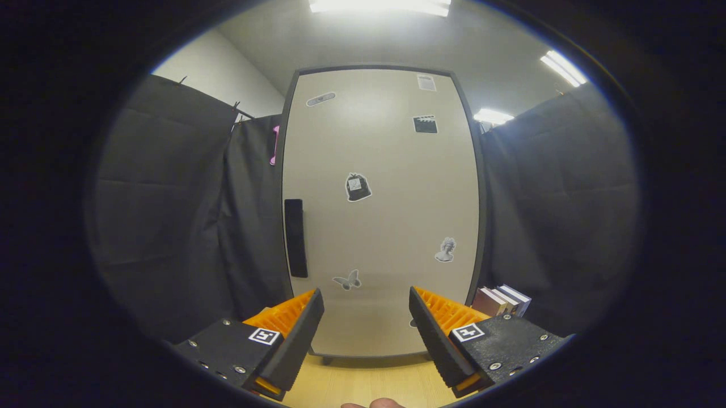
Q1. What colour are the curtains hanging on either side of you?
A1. Dark grey or black

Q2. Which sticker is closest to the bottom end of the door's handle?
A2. The butterfly sticker

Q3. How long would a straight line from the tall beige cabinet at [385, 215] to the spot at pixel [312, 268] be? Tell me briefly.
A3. About 16.3 centimeters.

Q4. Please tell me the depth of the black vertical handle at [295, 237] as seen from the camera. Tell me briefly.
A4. 28.3 centimeters or so.

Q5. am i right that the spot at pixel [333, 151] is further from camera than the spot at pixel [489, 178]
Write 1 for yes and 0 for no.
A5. 0

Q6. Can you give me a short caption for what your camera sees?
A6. A gripper with two jaws faces a tall, pale door decorated with stickers, with dark curtains on both sides.

